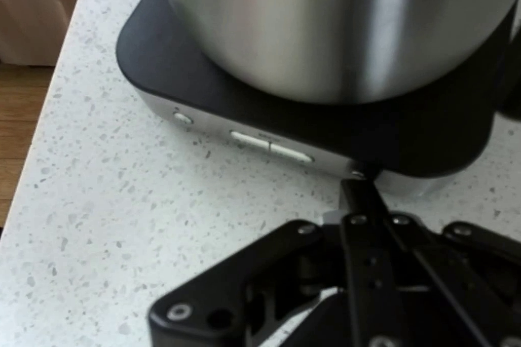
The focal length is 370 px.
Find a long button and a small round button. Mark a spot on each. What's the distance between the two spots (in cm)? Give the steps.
Long button: at (280, 150), depth ≈ 16.9 cm
Small round button: at (178, 115), depth ≈ 17.7 cm
Gap across the image ≈ 5.1 cm
Depth gap = 17.7 − 16.9 = 0.8 cm
Distance = √(gap across the image² + depth gap²) = √(5.1² + 0.8²) = 5.2 cm
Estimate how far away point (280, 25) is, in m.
0.12
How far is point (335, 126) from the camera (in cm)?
15.3
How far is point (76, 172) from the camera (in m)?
0.19
